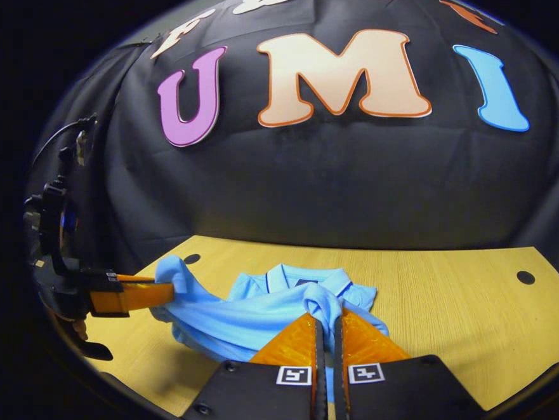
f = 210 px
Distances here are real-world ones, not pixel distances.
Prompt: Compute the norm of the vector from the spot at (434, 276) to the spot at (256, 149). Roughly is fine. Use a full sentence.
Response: In the real scene, the spot at (434, 276) and the spot at (256, 149) are separated by 49 centimeters, point to point.

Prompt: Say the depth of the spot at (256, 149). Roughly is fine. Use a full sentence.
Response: The spot at (256, 149) appears at a camera distance of 45 centimeters.

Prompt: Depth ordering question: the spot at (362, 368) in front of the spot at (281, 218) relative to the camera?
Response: yes

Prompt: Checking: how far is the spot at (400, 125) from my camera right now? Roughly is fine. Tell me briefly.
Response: The spot at (400, 125) is at a depth of 31 centimeters.

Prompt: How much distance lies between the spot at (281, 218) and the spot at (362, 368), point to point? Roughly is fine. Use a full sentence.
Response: The estimated distance from the spot at (362, 368) to the spot at (281, 218) is 45 centimeters.

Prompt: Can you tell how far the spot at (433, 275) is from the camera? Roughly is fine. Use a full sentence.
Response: The spot at (433, 275) appears at a camera distance of 29 centimeters.

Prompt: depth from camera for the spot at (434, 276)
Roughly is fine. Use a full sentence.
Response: The range from the camera to the spot at (434, 276) is 29 centimeters.

